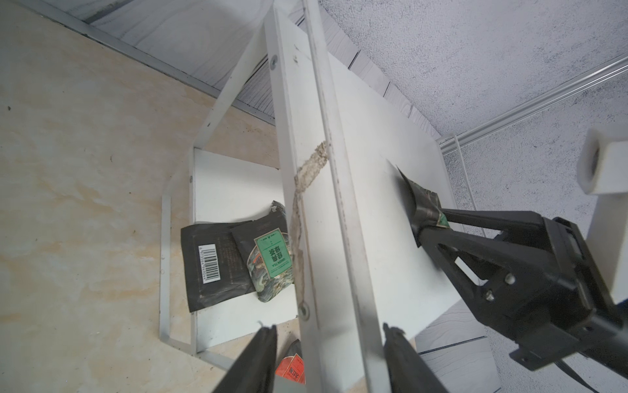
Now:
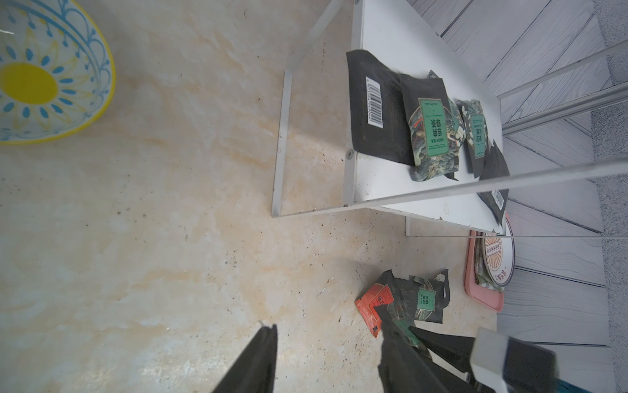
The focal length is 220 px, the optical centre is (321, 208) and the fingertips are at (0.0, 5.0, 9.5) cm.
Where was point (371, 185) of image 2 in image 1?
[214, 329]
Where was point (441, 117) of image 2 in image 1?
[280, 242]
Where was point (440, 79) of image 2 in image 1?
[278, 209]
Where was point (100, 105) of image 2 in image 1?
out of view
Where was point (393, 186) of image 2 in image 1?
[240, 317]
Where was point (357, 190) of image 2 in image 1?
[199, 341]
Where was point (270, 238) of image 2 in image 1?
[160, 361]
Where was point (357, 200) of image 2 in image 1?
[200, 350]
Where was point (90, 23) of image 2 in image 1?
out of view
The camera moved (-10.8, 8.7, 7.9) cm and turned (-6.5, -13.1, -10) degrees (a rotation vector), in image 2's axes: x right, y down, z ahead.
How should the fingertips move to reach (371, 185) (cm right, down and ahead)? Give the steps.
Match in image 1: (214, 329)
Lens distortion: small
With the camera's turn undone = (214, 329) rotated by (6.5, 13.1, 10) degrees = (260, 277)
Shift in x = 260 - 371 = -111 px
Pixels from centre = 260 - 321 = -61 px
Depth = (focal length * move right - pixels from centre * move ahead) / shift = (220 * (-10.8) - (-61) * 7.9) / (-111) = (-2376 - (-481.9)) / (-111) = -1894.1 / (-111) = 17.1 cm
Right of the camera = (x - centre x) * depth / focal length = (371 - 321) * 17.1 / 220 = 3.9 cm
Down from the camera = (y - centre y) * depth / focal length = (185 - 208) * 17.1 / 220 = -1.8 cm
Offset = (right, down, depth) - fingertips = (3.9, -1.8, 17.1) - (0.0, 5.0, 9.5) = (3.9, -6.8, 7.6) cm
Between the fingers? no
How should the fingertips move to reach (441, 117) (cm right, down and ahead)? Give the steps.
Match in image 1: (280, 242)
Lens distortion: small
With the camera's turn undone = (280, 242) rotated by (6.5, 13.1, 10) degrees = (328, 213)
Shift in x = 328 - 441 = -113 px
Pixels from centre = 328 - 321 = 7 px
Depth = (focal length * move right - pixels from centre * move ahead) / shift = (220 * (-10.8) - 7 * 7.9) / (-113) = (-2376 - 55.3) / (-113) = -2431.3 / (-113) = 21.5 cm
Right of the camera ~ 11.7 cm
Down from the camera ~ -8.4 cm
Offset = (right, down, depth) - fingertips = (11.7, -8.4, 21.5) - (0.0, 5.0, 9.5) = (11.7, -13.4, 12.0) cm
Between the fingers? no
